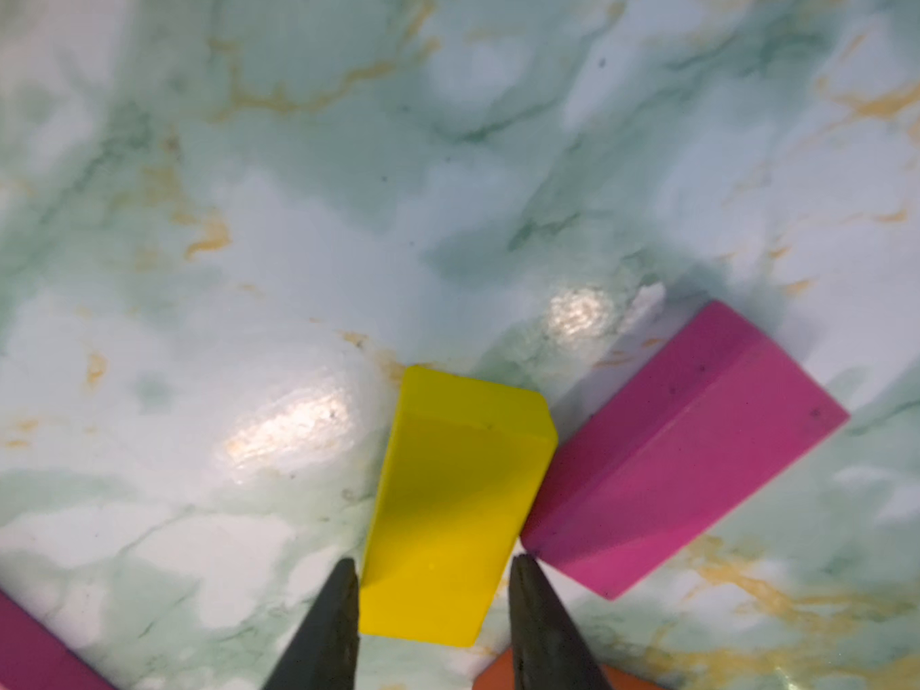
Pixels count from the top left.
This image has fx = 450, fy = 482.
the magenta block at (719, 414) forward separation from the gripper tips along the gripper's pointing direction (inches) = 0.2
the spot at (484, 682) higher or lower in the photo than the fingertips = lower
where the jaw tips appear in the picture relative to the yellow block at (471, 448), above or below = below
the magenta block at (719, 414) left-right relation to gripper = right
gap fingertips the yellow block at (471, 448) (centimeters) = 3.2
